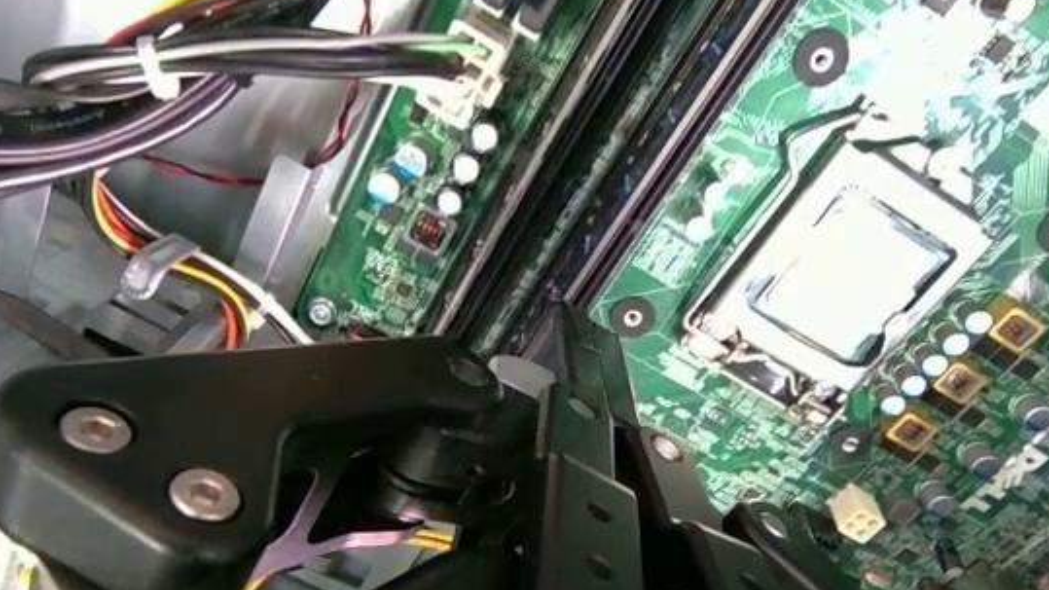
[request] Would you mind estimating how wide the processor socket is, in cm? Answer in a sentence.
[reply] The real width of the processor socket is roughly 6.6 cm.
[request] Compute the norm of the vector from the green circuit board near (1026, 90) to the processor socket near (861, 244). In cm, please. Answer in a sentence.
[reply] The estimated distance from the processor socket near (861, 244) to the green circuit board near (1026, 90) is 4.6 cm.
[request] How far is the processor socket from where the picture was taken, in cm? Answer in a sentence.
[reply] The z-distance from the camera to the processor socket is 18.6 cm.
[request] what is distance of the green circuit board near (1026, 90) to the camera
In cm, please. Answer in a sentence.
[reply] The green circuit board near (1026, 90) lies at roughly 16.9 cm from the camera.
